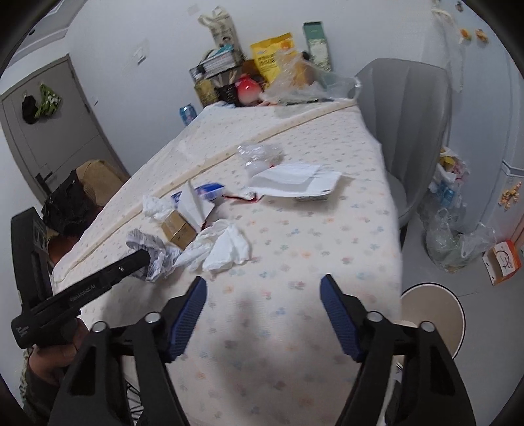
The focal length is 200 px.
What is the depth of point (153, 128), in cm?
122.7
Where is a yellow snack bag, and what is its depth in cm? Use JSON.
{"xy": [266, 59], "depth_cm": 63.2}
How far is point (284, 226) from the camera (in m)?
0.22
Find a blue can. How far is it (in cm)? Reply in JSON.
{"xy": [188, 113], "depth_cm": 70.1}
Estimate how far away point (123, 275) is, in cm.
15.6
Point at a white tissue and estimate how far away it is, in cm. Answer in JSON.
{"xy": [221, 246], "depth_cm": 20.7}
